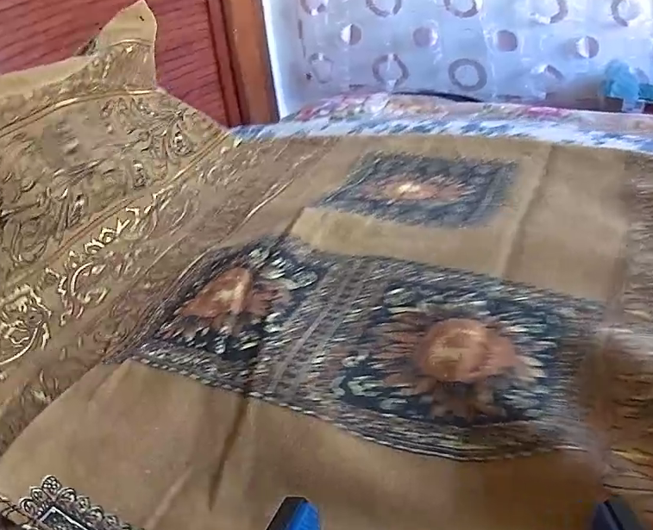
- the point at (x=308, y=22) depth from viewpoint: 2.136 m
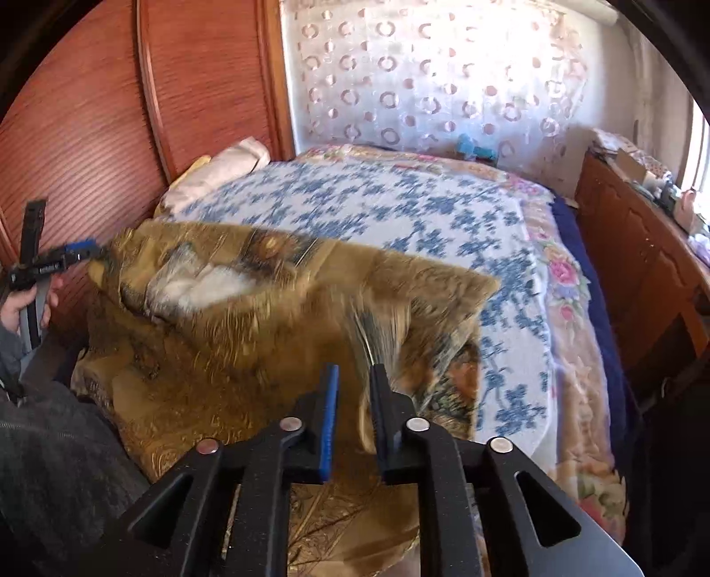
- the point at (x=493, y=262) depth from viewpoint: 0.269 m
